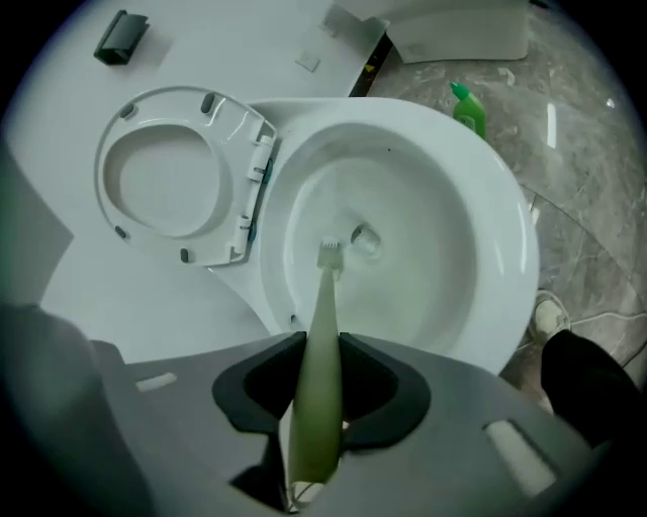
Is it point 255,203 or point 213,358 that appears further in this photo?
point 255,203

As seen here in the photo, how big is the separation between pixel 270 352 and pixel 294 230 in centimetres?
29.8

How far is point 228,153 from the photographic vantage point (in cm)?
22.6

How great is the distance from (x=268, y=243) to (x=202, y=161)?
0.22 meters

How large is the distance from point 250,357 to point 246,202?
1.033ft

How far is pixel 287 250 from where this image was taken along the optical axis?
35.2 cm

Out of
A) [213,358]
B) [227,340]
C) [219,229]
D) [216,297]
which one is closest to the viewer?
[213,358]

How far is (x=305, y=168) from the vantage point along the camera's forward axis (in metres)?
0.27

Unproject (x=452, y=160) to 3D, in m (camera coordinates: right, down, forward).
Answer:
(0.132, -0.101, 0.112)

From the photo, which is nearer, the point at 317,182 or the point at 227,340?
the point at 317,182

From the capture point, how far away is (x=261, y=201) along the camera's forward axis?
1.022 ft

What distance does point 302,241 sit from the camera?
335mm

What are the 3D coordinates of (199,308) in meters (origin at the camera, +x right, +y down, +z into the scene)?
(-0.666, 0.273, 0.670)

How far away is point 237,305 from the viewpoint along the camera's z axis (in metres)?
0.81

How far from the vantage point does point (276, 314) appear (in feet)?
0.89

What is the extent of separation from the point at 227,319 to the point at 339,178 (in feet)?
2.79

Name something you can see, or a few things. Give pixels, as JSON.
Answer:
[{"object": "white ceramic toilet bowl", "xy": [455, 251]}, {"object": "white oval toilet seat", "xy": [166, 177]}, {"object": "white-bristled toilet brush", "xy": [326, 292]}, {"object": "small green plastic bottle", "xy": [468, 106]}]

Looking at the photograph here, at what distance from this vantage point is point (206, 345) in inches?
21.29
